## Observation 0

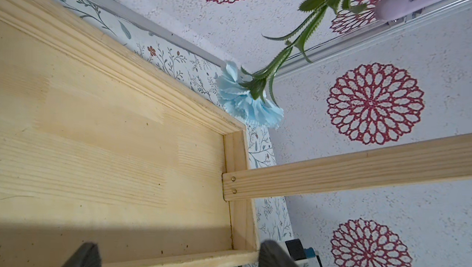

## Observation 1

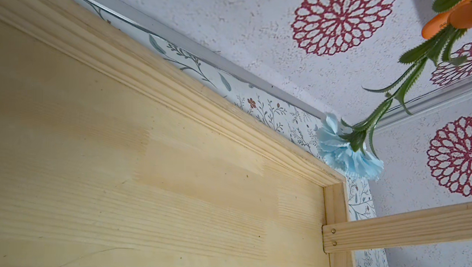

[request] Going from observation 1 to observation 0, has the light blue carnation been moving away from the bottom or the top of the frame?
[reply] The bottom.
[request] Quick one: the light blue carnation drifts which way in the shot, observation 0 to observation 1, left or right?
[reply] Right.
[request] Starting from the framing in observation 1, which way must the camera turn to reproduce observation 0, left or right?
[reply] Right.
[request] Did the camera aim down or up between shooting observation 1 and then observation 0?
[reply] Down.
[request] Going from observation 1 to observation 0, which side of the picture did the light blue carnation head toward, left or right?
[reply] Left.
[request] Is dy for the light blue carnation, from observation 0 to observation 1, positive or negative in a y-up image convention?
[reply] Negative.
